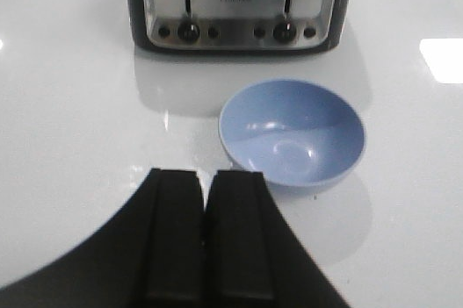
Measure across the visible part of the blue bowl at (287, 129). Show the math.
True size ≈ 13.2 cm
Edges: (220, 133), (364, 133)
Apparent size = 364 - 220 = 144 px
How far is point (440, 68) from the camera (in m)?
0.534
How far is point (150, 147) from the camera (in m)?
0.457
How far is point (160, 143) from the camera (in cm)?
46.1
